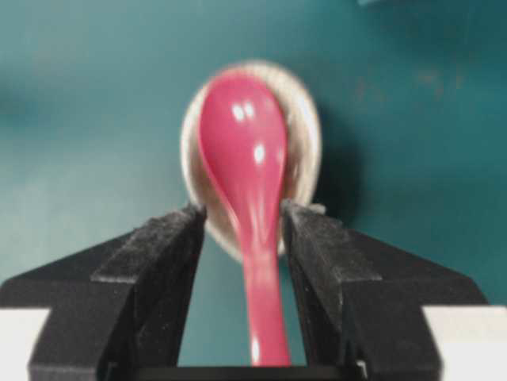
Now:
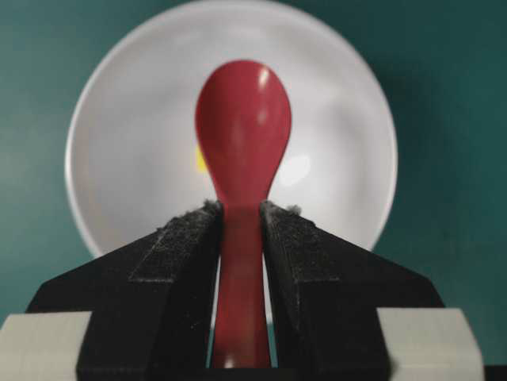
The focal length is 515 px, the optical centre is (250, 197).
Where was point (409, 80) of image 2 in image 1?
out of view
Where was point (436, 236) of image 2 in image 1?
out of view
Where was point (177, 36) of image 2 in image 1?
out of view
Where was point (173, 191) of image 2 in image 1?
out of view
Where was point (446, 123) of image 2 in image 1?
out of view
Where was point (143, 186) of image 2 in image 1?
out of view
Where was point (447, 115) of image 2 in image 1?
out of view
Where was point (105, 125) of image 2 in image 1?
out of view
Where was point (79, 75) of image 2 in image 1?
out of view
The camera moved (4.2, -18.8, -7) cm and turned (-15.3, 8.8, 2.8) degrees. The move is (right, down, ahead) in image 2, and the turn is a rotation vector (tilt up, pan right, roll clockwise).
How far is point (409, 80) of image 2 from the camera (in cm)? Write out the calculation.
In image 1: out of view, so can't triangulate
Depth ~ 29.6 cm
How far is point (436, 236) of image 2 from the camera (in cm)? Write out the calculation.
In image 1: out of view, so can't triangulate
Depth ~ 29.1 cm
